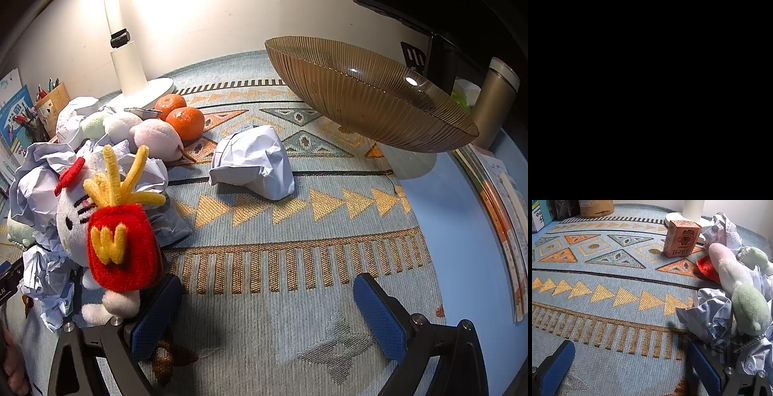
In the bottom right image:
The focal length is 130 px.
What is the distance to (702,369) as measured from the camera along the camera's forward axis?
8.4 centimetres

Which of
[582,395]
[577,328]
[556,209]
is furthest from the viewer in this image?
[556,209]

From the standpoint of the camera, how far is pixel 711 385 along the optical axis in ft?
0.22

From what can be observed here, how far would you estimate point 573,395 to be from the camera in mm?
75

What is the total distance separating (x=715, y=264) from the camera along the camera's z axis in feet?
0.44

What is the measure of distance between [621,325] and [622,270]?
76mm

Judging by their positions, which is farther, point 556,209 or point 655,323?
point 556,209

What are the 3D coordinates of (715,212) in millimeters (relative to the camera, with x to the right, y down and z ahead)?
(206, -259, 322)

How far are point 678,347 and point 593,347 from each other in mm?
78

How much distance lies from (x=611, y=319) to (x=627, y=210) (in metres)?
0.34

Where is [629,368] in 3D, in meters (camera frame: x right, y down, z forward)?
(-0.018, 0.059, 0.100)

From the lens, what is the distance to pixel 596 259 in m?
0.18

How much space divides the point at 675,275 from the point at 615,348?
118mm

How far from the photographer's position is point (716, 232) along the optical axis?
148 millimetres

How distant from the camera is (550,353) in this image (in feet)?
0.30

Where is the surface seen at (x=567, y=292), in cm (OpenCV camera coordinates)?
(-9.9, -0.7, 13.6)

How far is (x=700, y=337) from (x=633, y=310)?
0.233 ft

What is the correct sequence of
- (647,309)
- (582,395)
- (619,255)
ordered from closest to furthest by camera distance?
1. (582,395)
2. (647,309)
3. (619,255)

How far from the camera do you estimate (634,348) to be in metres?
0.11

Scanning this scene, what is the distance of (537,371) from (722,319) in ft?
0.43

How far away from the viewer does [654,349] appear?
0.374ft

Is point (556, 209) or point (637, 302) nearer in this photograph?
point (637, 302)

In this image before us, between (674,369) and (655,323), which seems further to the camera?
(655,323)
